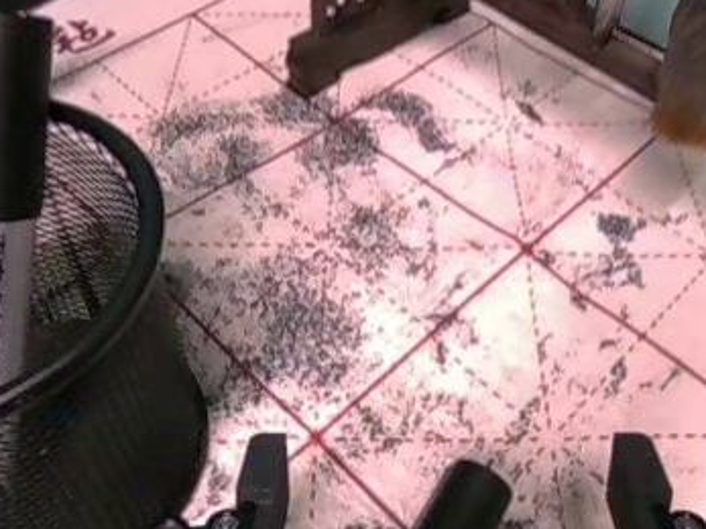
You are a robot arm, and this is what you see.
### Along the viewing direction, how far away is the pen holder at (x=53, y=473)? Tell me briefly.
About 6.8in.

### What distance separates pixel (x=43, y=232) from the camera? Tell me briefly.
Looks like 8.9in.

### Which of these is closer to the viewer: pixel (x=259, y=511) or pixel (x=448, y=129)? Tell me briefly.
pixel (x=259, y=511)

